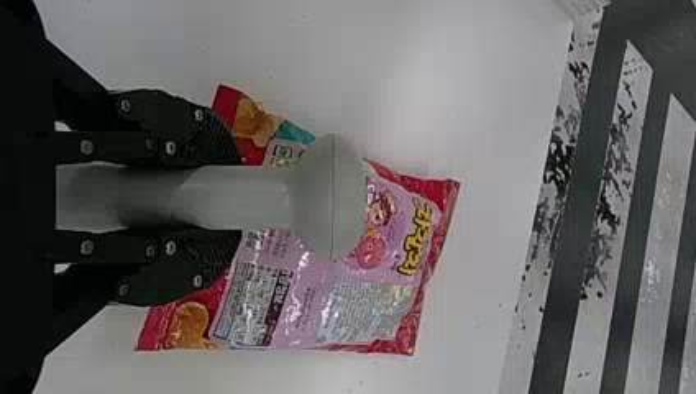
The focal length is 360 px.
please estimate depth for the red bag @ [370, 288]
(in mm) ~291 mm.
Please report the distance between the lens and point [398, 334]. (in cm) ~33.9 cm.
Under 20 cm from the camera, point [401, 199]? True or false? False.
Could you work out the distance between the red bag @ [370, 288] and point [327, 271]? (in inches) ~1.8 in.
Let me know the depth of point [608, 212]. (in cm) ~213.0 cm.
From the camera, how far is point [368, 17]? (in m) ~0.338 m.
